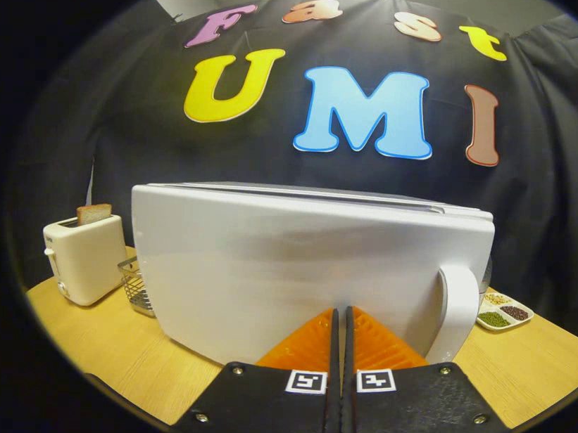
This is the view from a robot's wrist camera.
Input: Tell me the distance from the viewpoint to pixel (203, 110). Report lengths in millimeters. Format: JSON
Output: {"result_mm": 582}
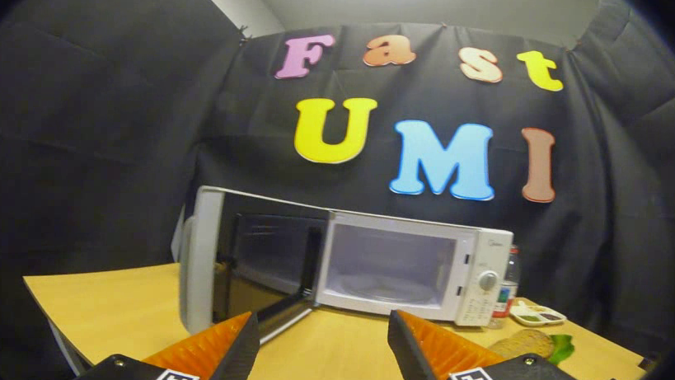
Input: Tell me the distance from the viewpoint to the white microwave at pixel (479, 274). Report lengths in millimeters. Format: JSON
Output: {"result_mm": 441}
